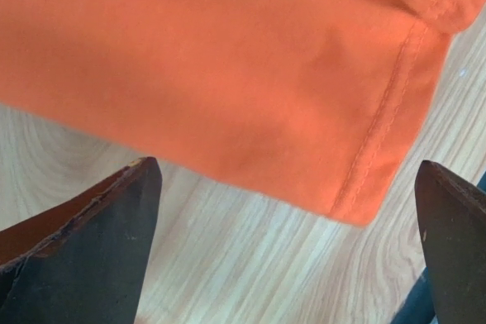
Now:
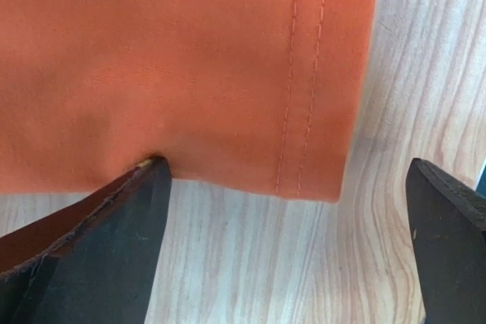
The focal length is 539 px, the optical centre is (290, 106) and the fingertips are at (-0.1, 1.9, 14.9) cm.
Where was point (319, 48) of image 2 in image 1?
[393, 120]
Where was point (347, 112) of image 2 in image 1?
[394, 165]
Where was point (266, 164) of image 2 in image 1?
[332, 192]
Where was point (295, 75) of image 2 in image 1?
[373, 134]
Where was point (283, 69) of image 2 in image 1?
[366, 128]
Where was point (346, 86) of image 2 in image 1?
[401, 147]
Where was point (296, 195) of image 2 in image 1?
[339, 218]
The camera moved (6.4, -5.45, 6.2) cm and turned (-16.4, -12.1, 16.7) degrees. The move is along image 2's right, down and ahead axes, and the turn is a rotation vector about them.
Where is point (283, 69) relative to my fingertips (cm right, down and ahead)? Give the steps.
Same point in image 1: (366, 128)
Lens distortion: small
With the camera's turn undone = (366, 128) rotated by (16.4, 12.1, -16.7) degrees = (471, -74)
Parallax in x = 471 - 283 = 188 px
Pixels from centre = 471 - 290 = 181 px
Depth = (focal length * move right - pixels from centre * move ahead) / parallax = (539 * 6.4 - 181 * 6.2) / 188 = (3449.6 - 1122.2) / 188 = 2327.4 / 188 = 12.4 cm
Right of the camera = (x - centre x) * depth / focal length = (283 - 290) * 12.4 / 539 = -0.2 cm
Down from the camera = (y - centre y) * depth / focal length = (69 - 106) * 12.4 / 539 = -0.9 cm
From the fingertips = (right, down, depth) - fingertips = (-0.2, -0.9, 12.4) - (-0.1, 1.9, 14.9) = (-0.1, -2.8, -2.5) cm
If I closed now, would that point be between the fingertips? no
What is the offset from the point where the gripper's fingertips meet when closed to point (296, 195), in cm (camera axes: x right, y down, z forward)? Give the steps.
Same point in image 1: (339, 218)
Lens distortion: small
With the camera's turn undone = (339, 218) rotated by (16.4, 12.1, -16.7) degrees = (464, 29)
Parallax in x = 464 - 296 = 168 px
Pixels from centre = 464 - 290 = 174 px
Depth = (focal length * move right - pixels from centre * move ahead) / parallax = (539 * 6.4 - 174 * 6.2) / 168 = (3449.6 - 1078.8) / 168 = 2370.8 / 168 = 14.1 cm
Right of the camera = (x - centre x) * depth / focal length = (296 - 290) * 14.1 / 539 = 0.2 cm
Down from the camera = (y - centre y) * depth / focal length = (195 - 106) * 14.1 / 539 = 2.3 cm
From the fingertips = (right, down, depth) - fingertips = (0.2, 2.3, 14.1) - (-0.1, 1.9, 14.9) = (0.3, 0.4, -0.8) cm
If I closed now, would that point be between the fingertips? yes
